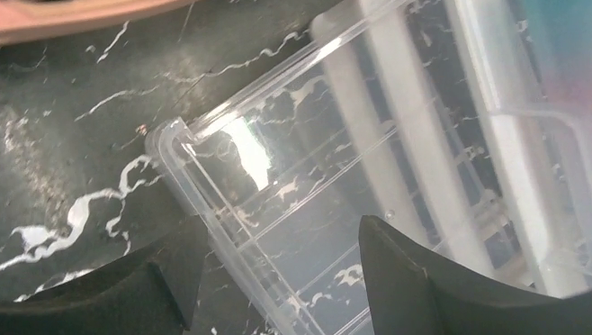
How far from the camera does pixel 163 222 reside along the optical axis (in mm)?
260

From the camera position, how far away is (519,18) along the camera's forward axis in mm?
156

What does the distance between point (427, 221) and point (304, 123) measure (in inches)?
5.62

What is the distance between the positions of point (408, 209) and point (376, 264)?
22.4 cm

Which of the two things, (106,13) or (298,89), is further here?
(298,89)

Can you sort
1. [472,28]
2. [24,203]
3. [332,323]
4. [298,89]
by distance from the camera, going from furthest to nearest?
[332,323]
[298,89]
[24,203]
[472,28]

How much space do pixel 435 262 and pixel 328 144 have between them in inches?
8.20

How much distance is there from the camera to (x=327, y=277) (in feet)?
1.017

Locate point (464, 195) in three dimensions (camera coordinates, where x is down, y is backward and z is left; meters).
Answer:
(0.026, -0.353, -0.152)

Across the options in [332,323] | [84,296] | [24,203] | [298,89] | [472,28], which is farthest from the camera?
[332,323]

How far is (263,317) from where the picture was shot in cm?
29.3

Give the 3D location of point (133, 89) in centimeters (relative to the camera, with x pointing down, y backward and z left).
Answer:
(-5.0, -24.6, 10.4)

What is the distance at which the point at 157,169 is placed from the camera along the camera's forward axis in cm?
25.6

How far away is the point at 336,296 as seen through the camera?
31.5cm

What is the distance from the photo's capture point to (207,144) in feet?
0.874

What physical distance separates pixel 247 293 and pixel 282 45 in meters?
0.182

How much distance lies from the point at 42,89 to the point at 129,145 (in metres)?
0.058

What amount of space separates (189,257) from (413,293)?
70 millimetres

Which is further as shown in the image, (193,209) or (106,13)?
(193,209)

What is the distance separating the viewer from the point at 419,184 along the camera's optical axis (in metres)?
0.333

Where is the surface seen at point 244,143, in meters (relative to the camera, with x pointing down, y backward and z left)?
(-0.017, -0.276, 0.037)

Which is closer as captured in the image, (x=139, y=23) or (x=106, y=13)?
(x=106, y=13)

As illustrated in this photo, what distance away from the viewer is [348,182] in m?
0.309
